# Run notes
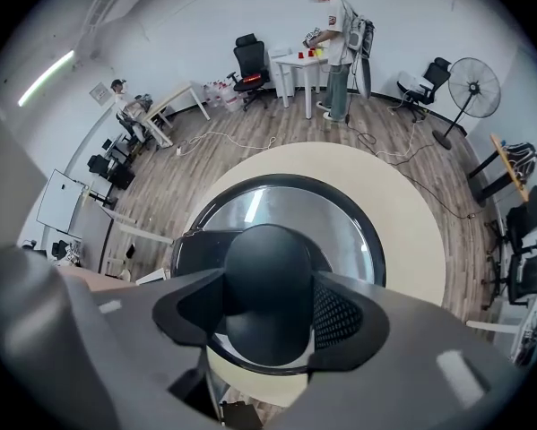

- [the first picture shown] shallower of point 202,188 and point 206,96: point 202,188
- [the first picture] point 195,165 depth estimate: 1.79 metres
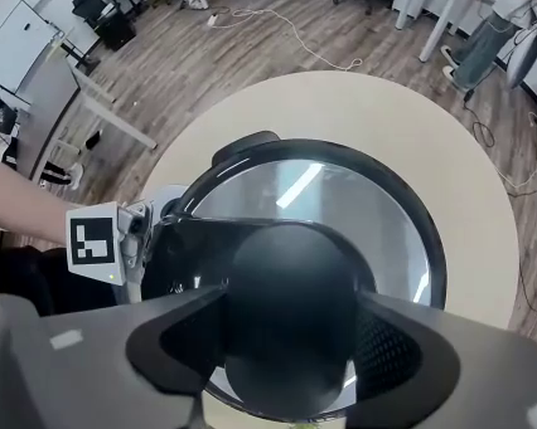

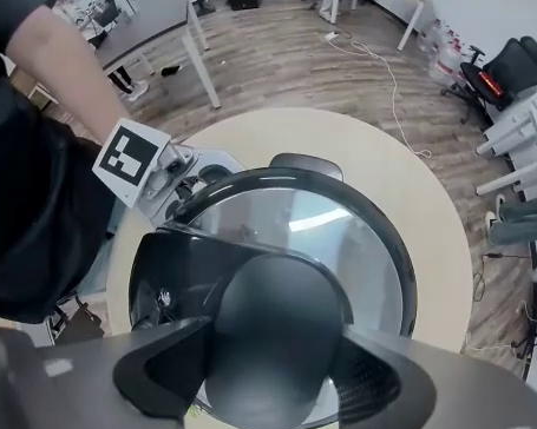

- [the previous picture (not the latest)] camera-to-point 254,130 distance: 0.42 metres
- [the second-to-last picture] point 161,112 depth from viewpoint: 1.48 metres
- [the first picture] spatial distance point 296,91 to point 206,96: 1.97 metres
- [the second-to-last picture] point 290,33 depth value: 1.33 metres
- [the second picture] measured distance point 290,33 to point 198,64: 0.93 metres
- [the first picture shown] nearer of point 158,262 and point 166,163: point 158,262
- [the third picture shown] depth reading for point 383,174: 0.39 metres
